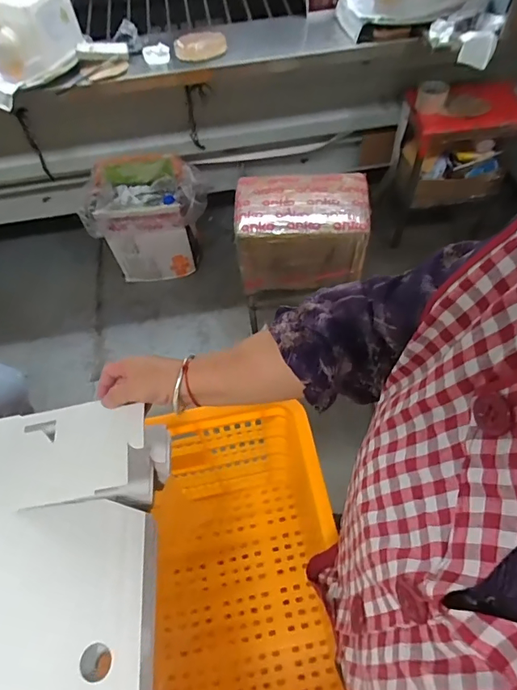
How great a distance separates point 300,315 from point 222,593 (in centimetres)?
65.9

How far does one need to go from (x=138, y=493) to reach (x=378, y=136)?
1.69 meters

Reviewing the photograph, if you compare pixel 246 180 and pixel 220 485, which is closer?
pixel 220 485

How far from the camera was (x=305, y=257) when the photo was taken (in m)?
1.25

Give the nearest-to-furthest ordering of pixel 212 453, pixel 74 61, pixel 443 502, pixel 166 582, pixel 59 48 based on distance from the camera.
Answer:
pixel 443 502, pixel 212 453, pixel 166 582, pixel 74 61, pixel 59 48

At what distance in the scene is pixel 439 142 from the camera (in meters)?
1.54

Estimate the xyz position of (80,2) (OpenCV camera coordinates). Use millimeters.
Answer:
(-742, -1428, 1911)

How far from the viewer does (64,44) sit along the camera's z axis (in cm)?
131.9

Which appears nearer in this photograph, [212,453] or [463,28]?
[212,453]

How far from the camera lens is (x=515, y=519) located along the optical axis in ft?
0.76

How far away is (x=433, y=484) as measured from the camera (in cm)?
27.3

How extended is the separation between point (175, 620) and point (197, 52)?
1.42m

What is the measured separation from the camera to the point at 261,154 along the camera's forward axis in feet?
5.64

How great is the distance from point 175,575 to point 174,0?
1.97 metres

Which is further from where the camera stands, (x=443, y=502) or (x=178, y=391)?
(x=178, y=391)

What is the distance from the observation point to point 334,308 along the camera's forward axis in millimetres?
421

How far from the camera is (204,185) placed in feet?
5.79

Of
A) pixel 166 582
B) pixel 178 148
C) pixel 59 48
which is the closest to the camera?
pixel 166 582

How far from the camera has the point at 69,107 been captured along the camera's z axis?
1351 millimetres

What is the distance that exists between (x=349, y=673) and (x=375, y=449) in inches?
6.23

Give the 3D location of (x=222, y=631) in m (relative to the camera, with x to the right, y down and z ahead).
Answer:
(-0.065, 0.520, 0.833)

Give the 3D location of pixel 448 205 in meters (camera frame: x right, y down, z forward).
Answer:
(0.728, -0.533, 1.756)

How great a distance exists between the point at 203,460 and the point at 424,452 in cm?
56.6
